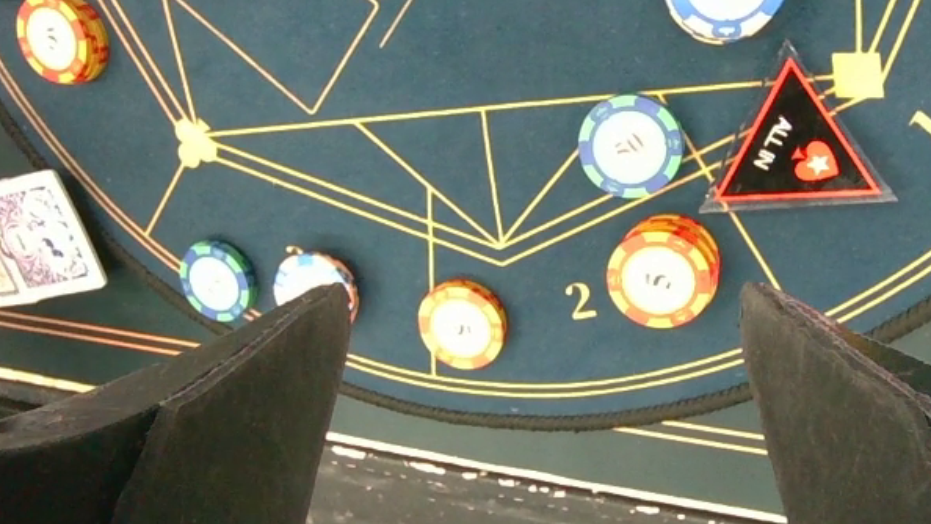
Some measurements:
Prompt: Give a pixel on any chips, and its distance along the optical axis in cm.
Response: (663, 272), 26.2 cm

